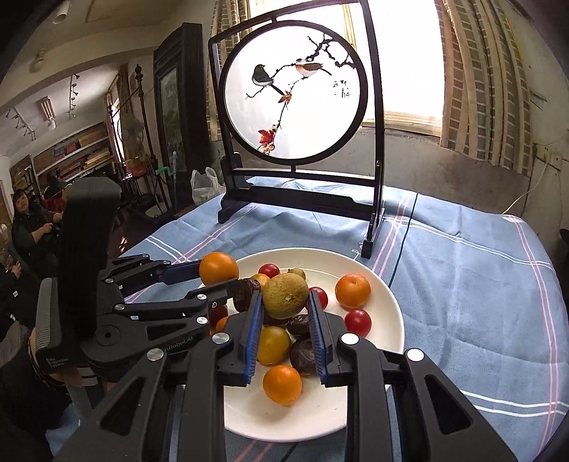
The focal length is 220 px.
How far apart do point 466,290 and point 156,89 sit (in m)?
2.234

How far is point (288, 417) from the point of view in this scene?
0.497 ft

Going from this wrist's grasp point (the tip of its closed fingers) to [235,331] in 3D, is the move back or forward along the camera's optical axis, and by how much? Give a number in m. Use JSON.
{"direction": "back", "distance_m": 0.042}

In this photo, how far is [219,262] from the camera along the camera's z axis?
189 millimetres

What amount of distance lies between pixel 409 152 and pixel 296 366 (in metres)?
0.994

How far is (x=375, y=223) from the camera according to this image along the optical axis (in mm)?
348

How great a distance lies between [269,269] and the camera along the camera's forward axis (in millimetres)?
295

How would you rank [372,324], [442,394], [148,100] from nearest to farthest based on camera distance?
1. [442,394]
2. [372,324]
3. [148,100]

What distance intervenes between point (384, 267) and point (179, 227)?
0.450 m

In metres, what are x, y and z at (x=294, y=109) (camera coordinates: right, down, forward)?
(0.016, -0.241, 0.346)

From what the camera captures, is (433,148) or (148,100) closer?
(433,148)

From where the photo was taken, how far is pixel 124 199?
300.1cm

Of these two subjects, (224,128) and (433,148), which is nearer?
(224,128)

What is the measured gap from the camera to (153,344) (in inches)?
3.60

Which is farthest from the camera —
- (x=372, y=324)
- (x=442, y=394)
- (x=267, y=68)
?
(x=267, y=68)

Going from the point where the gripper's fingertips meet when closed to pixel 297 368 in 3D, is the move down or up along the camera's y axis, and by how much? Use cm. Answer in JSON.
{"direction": "down", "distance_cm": 8.2}

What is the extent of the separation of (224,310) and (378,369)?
21.2 centimetres

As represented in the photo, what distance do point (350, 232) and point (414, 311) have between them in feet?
0.677

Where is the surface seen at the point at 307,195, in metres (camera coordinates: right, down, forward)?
(0.042, -0.093, 0.435)

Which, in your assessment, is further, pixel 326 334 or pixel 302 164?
pixel 302 164

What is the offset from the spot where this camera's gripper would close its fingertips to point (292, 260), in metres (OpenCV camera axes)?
(0.008, -0.009, 0.189)

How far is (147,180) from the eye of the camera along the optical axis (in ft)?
8.474

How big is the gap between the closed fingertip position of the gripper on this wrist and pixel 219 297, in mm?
63

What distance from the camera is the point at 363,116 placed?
303mm

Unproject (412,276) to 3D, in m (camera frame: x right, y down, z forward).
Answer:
(0.191, 0.052, 0.289)

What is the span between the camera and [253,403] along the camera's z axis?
169 millimetres

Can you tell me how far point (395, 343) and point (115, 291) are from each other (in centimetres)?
24.7
